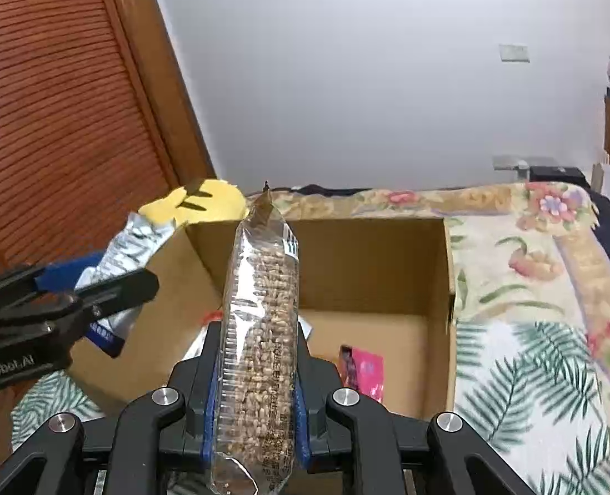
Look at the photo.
1. Is the gap between the camera and the slatted reddish wooden wardrobe door at (12, 86) smaller than 300 millimeters?
no
2. Between the spot at (316, 309) and the spot at (353, 246), how far is it? Roughly is fine. Reply in plain English.
The distance is about 105 millimeters.
3. closer to camera: the spot at (243, 106) or the pink packet? Reply in plain English.
The pink packet is in front.
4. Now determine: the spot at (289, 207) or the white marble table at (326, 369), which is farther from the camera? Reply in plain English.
No white marble table in view, so I can't say.
